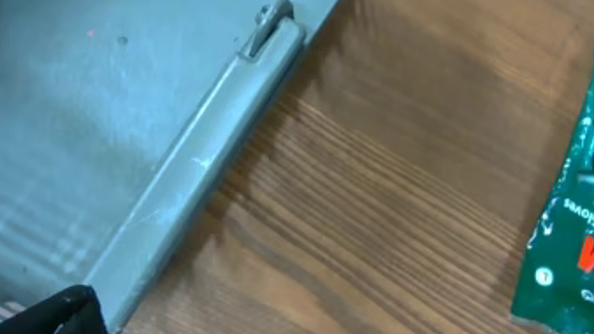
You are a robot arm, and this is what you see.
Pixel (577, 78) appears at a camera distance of 502 millimetres.
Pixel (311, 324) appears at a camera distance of 426 millimetres.
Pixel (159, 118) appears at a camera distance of 437 millimetres.
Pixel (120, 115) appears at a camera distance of 435 millimetres.
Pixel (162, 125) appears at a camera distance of 436 millimetres.
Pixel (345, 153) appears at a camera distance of 461 millimetres.
